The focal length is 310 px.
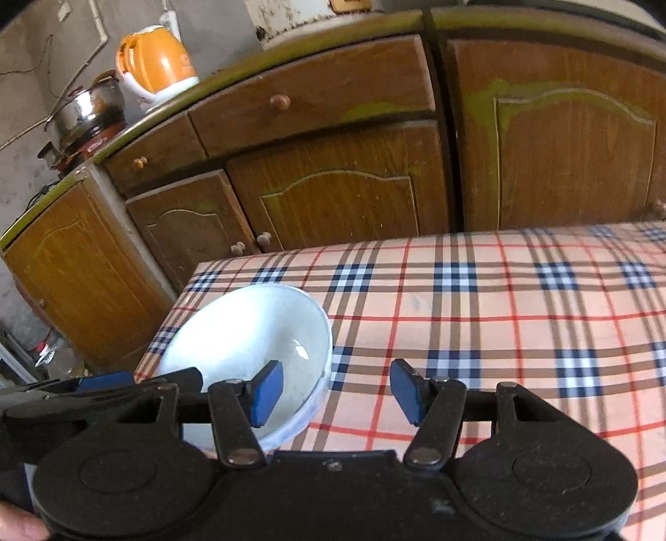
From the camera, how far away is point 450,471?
0.051 metres

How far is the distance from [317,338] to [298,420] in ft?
0.183

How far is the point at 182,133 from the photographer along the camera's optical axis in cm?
44.0

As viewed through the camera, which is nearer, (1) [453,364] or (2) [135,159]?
(1) [453,364]

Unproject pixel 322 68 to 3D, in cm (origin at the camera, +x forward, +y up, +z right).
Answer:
(31.4, 27.8, -1.5)

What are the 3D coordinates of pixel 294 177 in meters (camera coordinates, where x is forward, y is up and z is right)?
(0.475, 0.183, -0.064)

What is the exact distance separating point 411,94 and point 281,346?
1.051 ft

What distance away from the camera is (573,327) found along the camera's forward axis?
19.1 centimetres

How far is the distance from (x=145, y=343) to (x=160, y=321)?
0.109m

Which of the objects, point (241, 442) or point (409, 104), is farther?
point (409, 104)

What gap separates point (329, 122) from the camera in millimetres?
370

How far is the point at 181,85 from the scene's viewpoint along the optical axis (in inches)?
20.78

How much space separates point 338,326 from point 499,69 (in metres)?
0.354

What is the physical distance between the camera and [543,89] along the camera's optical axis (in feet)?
0.835

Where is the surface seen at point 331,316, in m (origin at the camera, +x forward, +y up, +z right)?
(0.275, -0.021, -0.002)

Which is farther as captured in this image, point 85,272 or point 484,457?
point 85,272

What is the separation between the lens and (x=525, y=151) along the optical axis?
12.71 inches

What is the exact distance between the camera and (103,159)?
0.540m

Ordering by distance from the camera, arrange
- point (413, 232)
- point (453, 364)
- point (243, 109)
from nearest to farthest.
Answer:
point (453, 364)
point (243, 109)
point (413, 232)

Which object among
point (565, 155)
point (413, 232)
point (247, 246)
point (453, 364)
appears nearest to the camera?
point (453, 364)

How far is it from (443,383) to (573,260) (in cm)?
24.9

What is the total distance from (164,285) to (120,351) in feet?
0.985

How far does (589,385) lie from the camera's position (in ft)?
0.512
